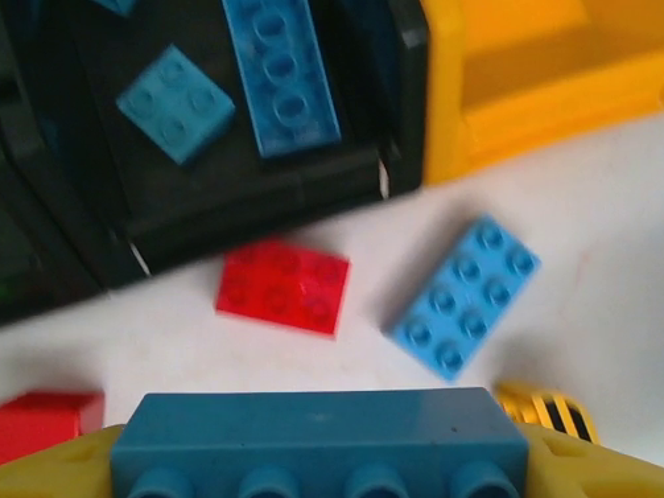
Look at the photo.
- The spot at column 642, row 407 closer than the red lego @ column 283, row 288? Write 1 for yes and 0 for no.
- 0
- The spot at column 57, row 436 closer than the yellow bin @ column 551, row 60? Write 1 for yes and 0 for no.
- 1
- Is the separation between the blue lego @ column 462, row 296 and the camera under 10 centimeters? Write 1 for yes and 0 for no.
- 0
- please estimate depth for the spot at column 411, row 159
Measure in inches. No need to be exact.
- I'd say 7 inches.
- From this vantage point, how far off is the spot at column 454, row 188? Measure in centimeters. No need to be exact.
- Its depth is about 23 centimeters.
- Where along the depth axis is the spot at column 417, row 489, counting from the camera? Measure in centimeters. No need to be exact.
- About 7 centimeters.
